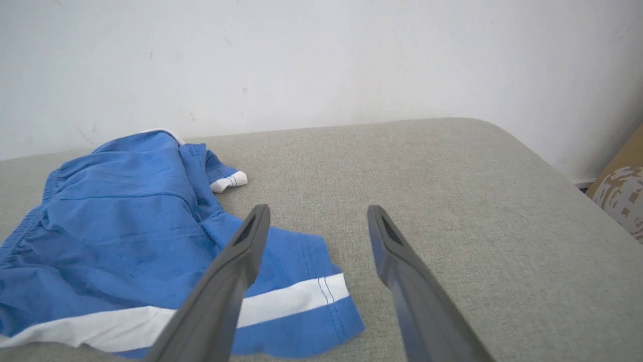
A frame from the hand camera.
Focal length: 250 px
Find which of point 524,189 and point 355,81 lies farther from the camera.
point 355,81
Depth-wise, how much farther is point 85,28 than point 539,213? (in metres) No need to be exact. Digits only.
0.15
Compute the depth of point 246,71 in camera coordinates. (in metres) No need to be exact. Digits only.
0.47
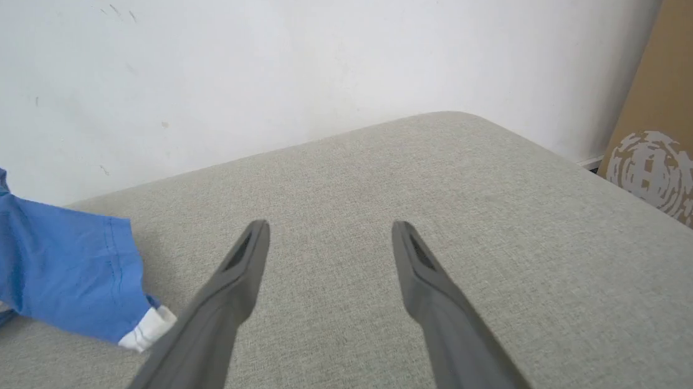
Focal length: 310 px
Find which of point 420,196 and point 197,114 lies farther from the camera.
point 197,114
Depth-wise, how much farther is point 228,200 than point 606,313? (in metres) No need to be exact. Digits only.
0.13
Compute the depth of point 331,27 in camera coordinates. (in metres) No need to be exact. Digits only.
0.46
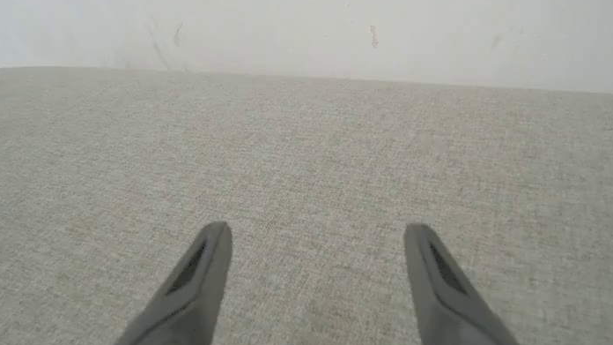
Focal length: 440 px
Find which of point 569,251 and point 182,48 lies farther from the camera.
point 182,48
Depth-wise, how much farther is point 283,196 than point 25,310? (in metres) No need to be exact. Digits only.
0.04
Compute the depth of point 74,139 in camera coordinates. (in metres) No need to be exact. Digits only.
0.28
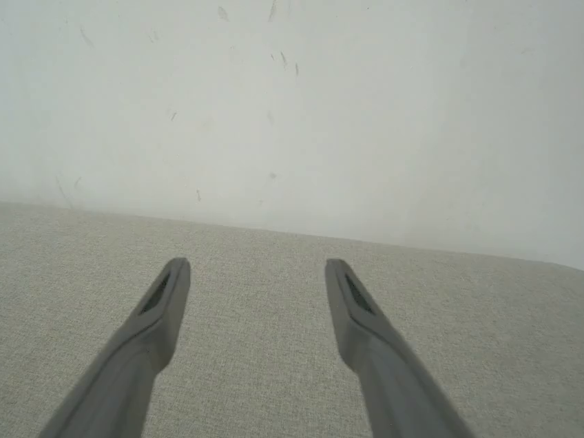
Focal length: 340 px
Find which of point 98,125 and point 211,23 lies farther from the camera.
point 98,125
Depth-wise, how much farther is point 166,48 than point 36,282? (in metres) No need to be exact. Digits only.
0.14
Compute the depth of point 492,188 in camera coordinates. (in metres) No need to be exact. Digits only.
0.51
